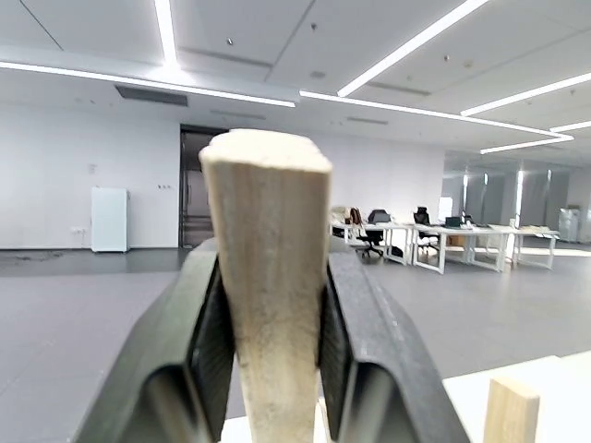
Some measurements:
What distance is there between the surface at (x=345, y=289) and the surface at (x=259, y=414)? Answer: 0.056 m.
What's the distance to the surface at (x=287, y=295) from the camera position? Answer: 0.066 m.
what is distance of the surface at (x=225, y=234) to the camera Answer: 0.060 m.
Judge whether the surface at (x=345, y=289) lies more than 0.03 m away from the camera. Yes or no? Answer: Yes.
